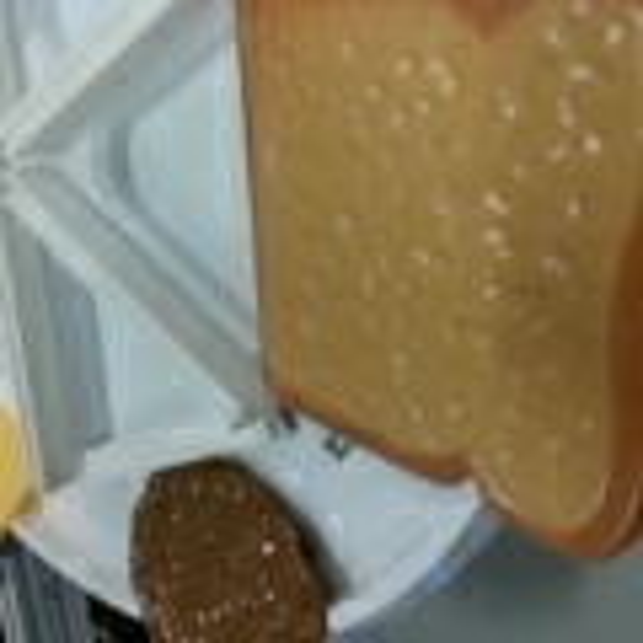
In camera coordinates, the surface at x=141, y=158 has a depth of 18 cm.
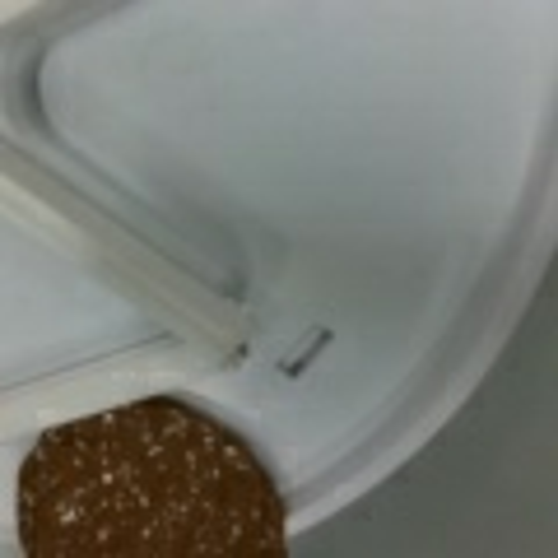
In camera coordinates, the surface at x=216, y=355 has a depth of 14 cm.
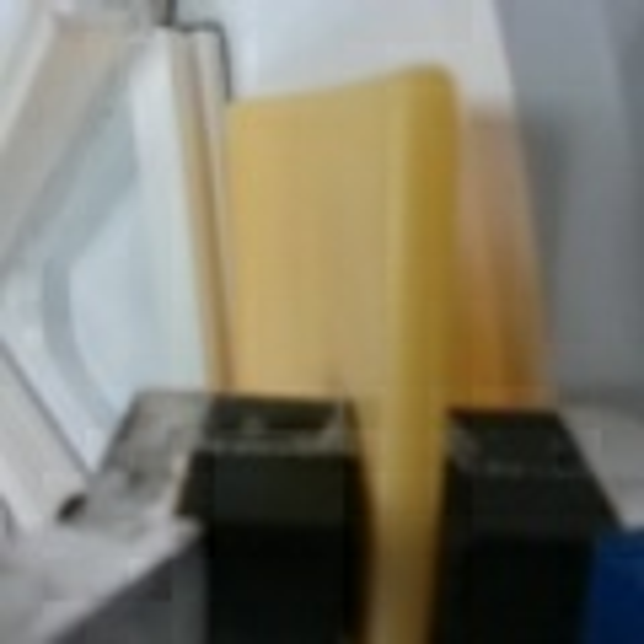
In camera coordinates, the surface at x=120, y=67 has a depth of 10 cm.
